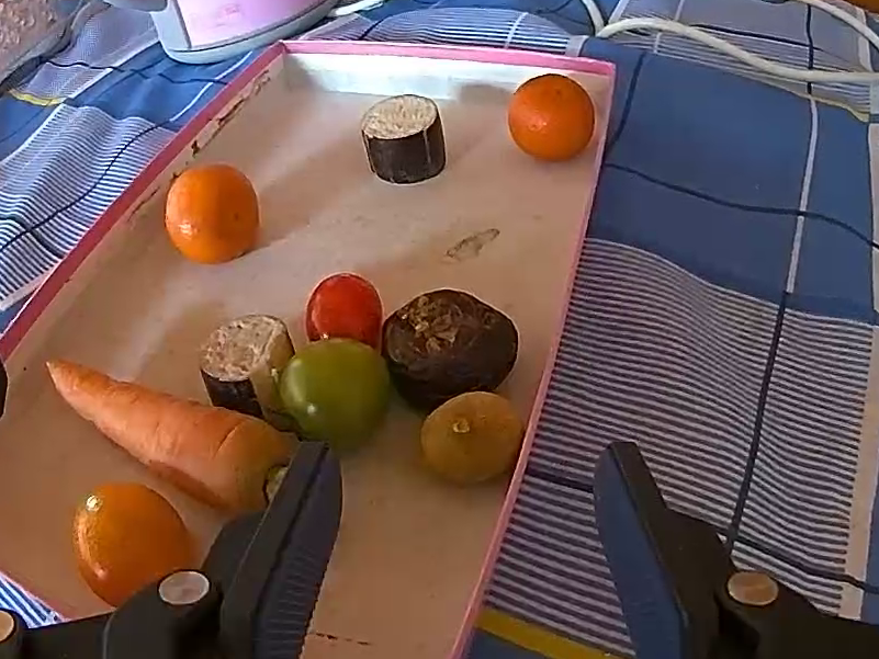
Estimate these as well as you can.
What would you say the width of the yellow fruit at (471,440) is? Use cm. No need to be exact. Roughly 3 cm.
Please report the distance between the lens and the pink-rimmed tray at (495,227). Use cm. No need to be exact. Roughly 27 cm.
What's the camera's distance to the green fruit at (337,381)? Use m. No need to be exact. Roughly 0.18 m.
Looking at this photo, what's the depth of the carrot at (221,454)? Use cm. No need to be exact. Roughly 17 cm.
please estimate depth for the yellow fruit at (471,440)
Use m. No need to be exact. Roughly 0.18 m.
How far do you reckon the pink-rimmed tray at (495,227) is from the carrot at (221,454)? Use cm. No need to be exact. Roughly 14 cm.
